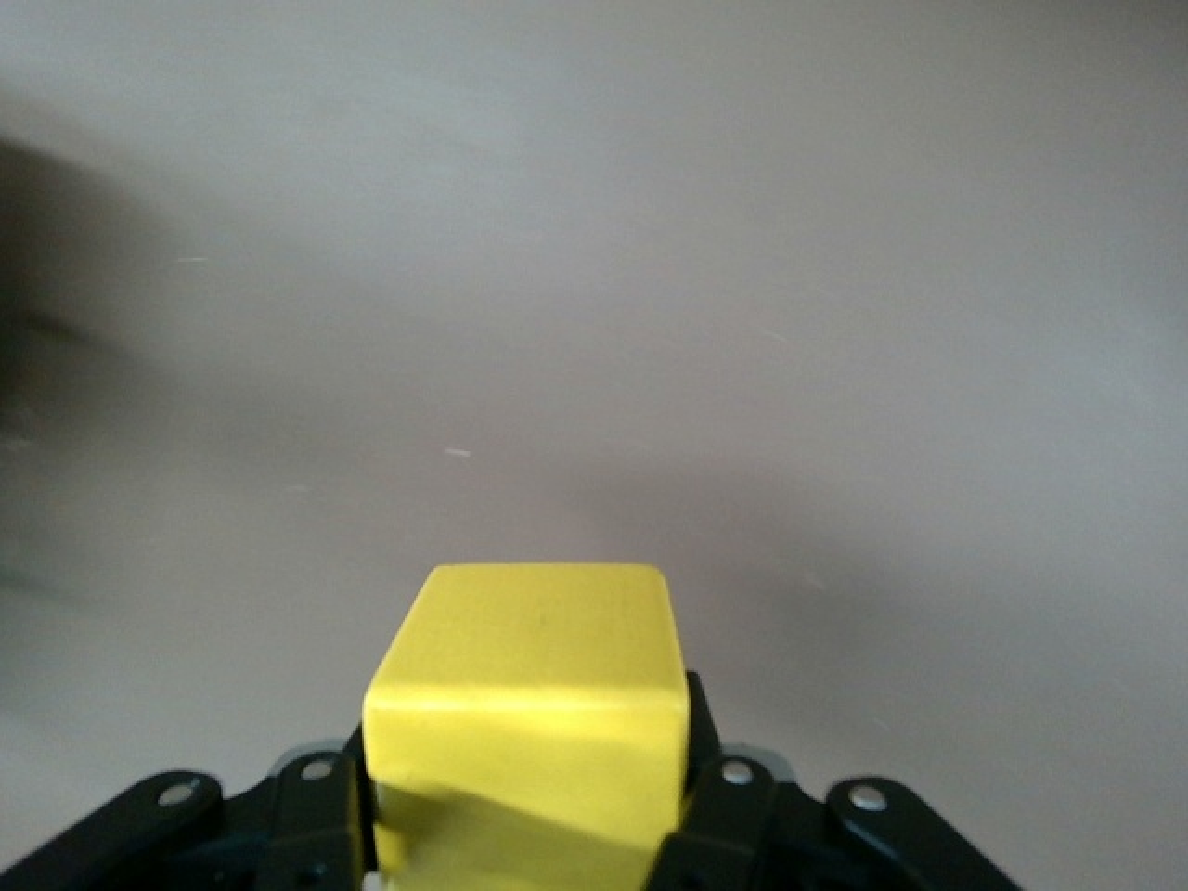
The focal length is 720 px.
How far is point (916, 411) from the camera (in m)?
0.399
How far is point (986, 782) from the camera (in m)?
0.438
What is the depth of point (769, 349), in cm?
39.9
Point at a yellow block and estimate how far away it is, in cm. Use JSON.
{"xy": [526, 706], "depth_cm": 11.0}
